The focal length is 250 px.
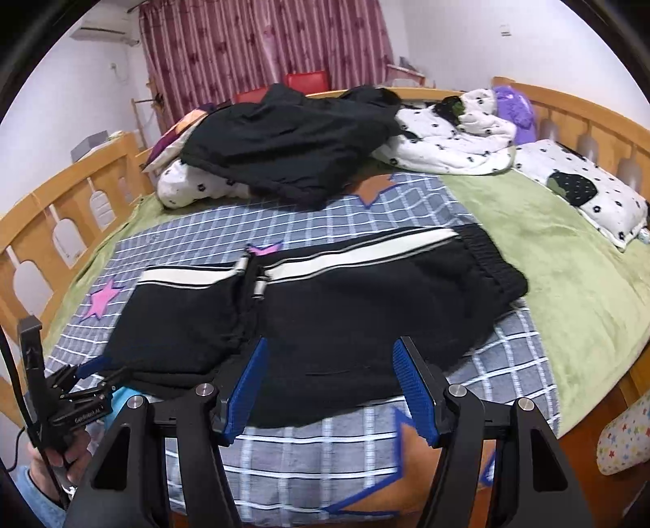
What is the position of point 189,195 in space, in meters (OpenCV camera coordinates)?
(-0.432, -0.252, 0.660)

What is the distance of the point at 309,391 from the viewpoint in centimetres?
23.7

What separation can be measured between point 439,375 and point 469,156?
843 millimetres

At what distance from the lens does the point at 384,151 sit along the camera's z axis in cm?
66.8

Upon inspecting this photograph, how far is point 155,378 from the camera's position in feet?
0.763

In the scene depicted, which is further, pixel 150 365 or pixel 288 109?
pixel 288 109

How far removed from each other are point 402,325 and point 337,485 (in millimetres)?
189

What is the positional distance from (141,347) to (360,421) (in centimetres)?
30.2

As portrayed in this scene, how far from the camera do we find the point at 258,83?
1.716 m

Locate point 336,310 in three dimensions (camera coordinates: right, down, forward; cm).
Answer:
(0.9, 4.1, 31.1)

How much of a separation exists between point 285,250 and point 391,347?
243 millimetres

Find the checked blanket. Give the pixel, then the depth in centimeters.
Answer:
(366, 203), 54.6 centimeters

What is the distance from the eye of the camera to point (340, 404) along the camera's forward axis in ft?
0.749

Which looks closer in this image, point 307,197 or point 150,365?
point 150,365

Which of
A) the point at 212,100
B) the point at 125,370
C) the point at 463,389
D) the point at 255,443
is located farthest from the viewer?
the point at 212,100

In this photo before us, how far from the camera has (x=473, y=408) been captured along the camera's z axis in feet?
0.204

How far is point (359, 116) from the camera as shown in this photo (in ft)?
1.714

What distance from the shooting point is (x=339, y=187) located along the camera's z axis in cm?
55.8
